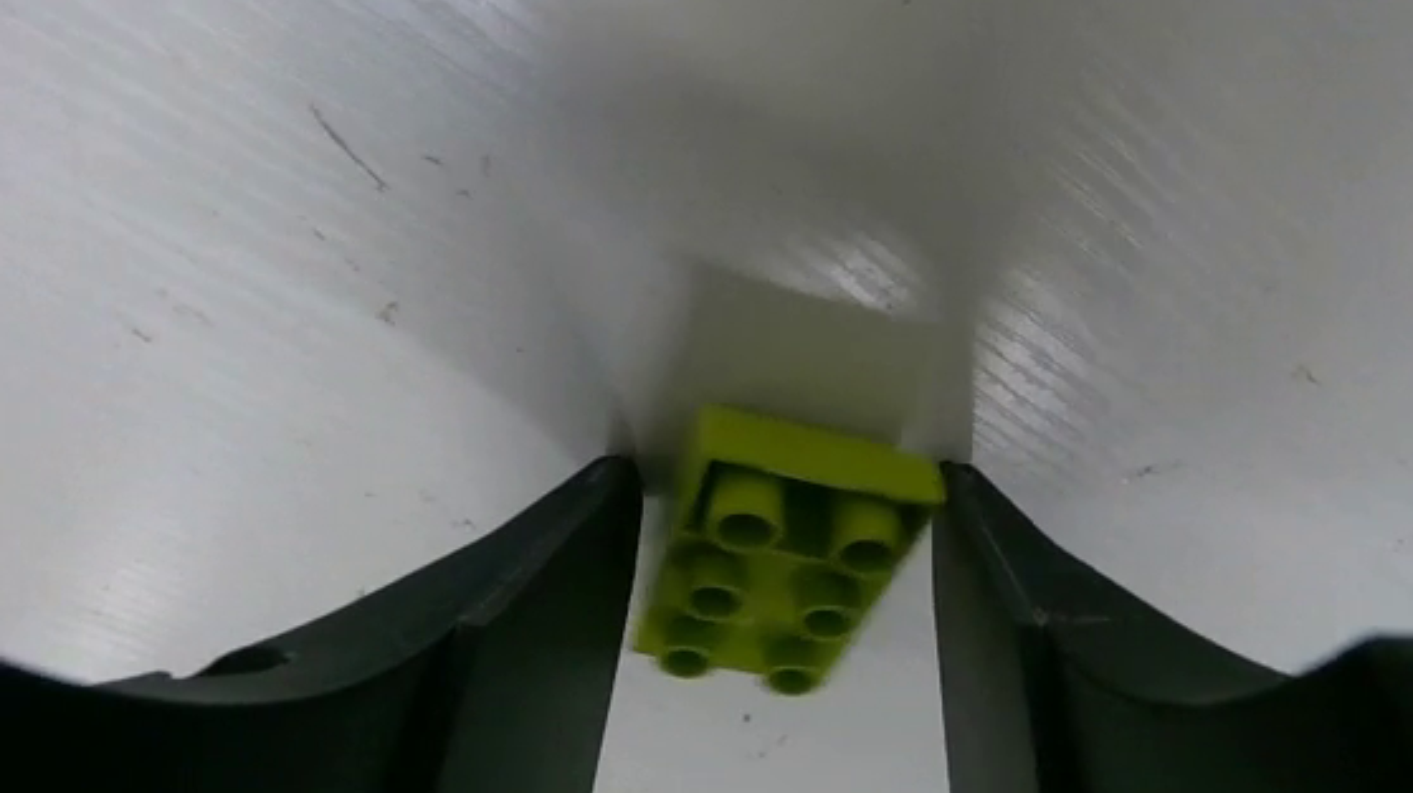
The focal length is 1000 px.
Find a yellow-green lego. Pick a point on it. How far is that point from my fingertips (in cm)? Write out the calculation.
Where the fingertips would meet: pixel (769, 483), depth ≈ 14.9 cm
Yellow-green lego: pixel (796, 525), depth ≈ 13.5 cm
Ahead = object depth - fingertip depth = 13.5 - 14.9 = -1.4 cm
Right of the fingertips ≈ 0.4 cm
Down from the fingertips ≈ 0.4 cm
Straight-line distance = √(ahead² + right² + down²) = √((-1.4)² + 0.4² + 0.4²) = 1.5 cm
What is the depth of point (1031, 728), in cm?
6.9
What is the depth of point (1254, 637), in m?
0.179
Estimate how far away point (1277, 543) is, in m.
0.161
